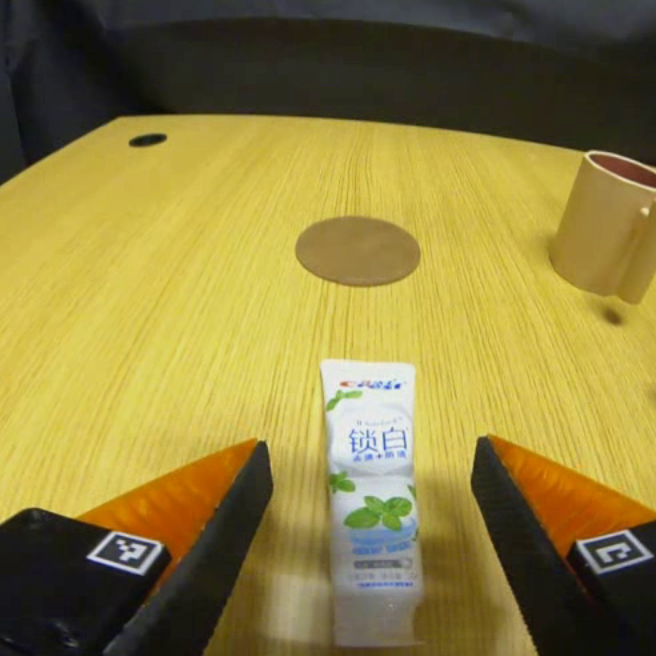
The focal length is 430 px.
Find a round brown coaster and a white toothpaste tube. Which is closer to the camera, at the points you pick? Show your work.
Round brown coaster: at (358, 251), depth ≈ 31.3 cm
White toothpaste tube: at (372, 499), depth ≈ 14.7 cm
Compare the depths: 14.7 < 31.3
Closer to the camera: white toothpaste tube
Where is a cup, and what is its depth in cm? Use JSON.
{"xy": [614, 226], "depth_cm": 25.4}
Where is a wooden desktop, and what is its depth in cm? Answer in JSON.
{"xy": [91, 319], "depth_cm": 22.1}
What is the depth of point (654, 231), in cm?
21.8
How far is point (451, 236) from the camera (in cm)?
34.8
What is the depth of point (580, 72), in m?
0.520
